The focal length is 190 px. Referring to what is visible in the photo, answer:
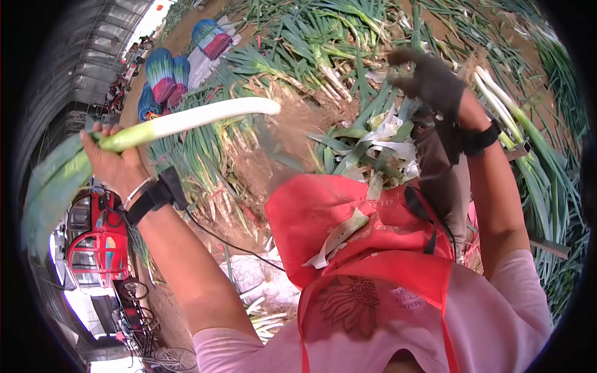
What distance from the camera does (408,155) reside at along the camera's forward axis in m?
0.629

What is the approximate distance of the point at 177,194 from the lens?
246 millimetres

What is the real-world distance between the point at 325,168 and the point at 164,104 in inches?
75.73

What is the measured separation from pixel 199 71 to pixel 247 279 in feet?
6.584

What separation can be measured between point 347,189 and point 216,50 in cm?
173.1

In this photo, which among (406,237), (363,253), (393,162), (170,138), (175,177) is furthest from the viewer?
(170,138)

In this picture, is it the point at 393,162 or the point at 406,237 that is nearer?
the point at 406,237

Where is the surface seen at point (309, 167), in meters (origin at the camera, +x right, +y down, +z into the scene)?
(0.019, -0.052, 0.784)

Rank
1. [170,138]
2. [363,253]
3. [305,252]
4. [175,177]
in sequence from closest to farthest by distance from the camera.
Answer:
[175,177]
[363,253]
[305,252]
[170,138]

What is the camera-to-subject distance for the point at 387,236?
1.017 feet

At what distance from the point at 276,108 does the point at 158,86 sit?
193.5 cm

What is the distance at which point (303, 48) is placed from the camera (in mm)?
777

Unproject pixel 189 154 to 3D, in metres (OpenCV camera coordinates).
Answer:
(-0.691, -0.153, 0.999)

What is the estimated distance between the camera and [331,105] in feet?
2.651

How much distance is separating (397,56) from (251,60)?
1.025 meters

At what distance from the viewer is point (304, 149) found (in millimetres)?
817

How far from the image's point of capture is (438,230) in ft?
1.045

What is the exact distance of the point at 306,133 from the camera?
78.7 cm

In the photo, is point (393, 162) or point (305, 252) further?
point (393, 162)

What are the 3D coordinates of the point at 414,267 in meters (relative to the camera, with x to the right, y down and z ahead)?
(0.139, 0.110, 0.193)

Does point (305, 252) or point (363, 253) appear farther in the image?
point (305, 252)

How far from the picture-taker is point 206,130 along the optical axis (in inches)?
39.20

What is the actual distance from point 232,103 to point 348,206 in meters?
0.321
